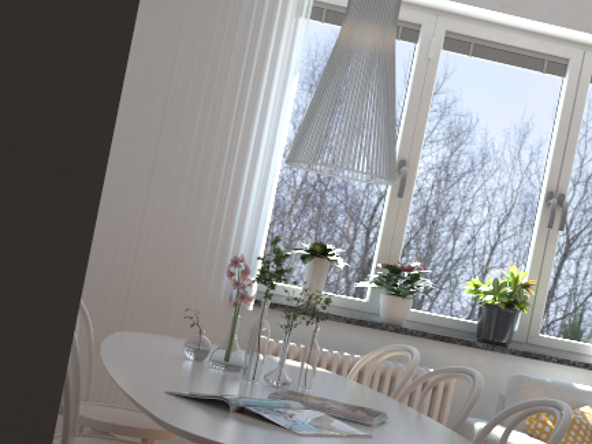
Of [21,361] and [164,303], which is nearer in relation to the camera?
[21,361]

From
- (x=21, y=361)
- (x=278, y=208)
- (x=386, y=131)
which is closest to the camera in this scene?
(x=21, y=361)

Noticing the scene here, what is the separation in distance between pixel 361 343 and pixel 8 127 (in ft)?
16.3

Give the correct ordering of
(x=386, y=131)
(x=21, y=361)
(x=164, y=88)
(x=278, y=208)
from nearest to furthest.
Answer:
(x=21, y=361) < (x=386, y=131) < (x=164, y=88) < (x=278, y=208)

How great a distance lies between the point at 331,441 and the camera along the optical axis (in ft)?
8.23

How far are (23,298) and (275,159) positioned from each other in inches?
187

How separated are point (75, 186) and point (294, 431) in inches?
75.2

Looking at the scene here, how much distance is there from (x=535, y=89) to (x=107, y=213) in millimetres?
2192

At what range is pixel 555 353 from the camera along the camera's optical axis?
598 centimetres

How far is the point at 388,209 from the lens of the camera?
5.81 meters

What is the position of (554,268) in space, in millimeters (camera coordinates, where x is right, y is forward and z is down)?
(1264, 6009, 230)

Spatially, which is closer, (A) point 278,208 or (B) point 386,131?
(B) point 386,131

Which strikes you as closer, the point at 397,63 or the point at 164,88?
the point at 164,88

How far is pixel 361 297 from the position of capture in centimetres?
582

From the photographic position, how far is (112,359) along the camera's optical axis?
323 centimetres

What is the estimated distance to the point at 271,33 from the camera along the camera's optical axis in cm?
542

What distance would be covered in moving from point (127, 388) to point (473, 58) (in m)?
3.65

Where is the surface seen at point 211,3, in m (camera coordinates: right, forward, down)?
(-0.37, 5.34, -0.96)

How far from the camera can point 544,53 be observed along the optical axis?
5.97 m

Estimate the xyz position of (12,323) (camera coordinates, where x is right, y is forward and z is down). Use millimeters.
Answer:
(-158, 667, 56)

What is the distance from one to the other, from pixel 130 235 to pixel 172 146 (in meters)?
0.43

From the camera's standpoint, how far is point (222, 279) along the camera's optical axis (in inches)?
212

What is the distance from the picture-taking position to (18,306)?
67 centimetres
